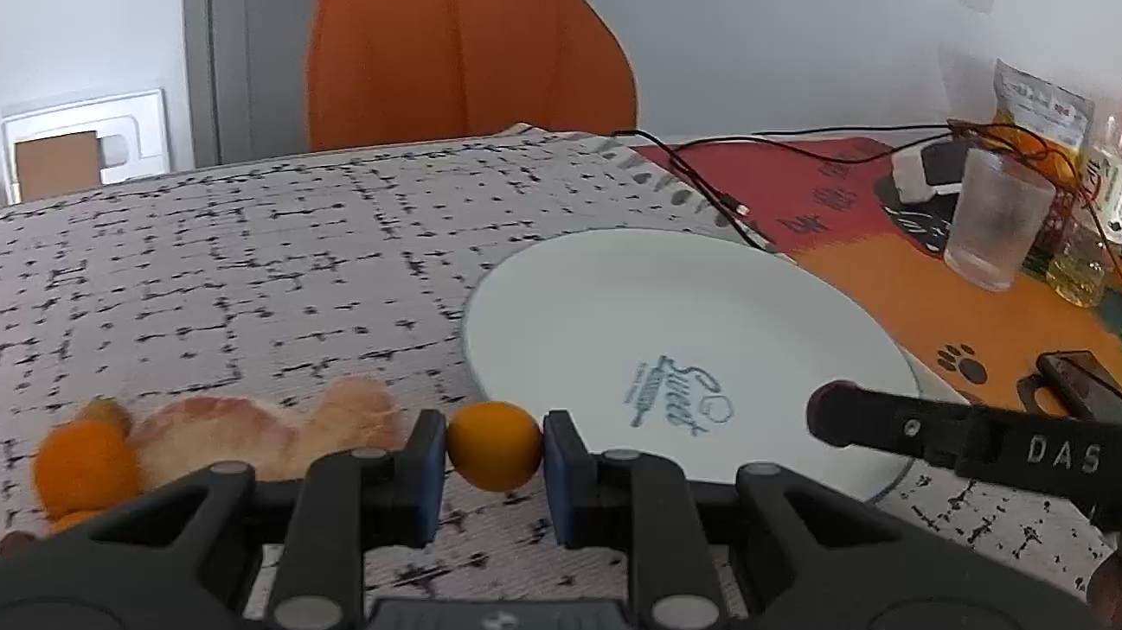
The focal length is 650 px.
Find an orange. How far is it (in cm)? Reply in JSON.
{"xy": [492, 438], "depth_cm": 13.5}
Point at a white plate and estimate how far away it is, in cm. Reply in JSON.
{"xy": [689, 349], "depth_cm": 31.1}
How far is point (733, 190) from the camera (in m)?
0.541
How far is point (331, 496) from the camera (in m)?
0.085
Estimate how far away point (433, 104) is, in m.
0.796
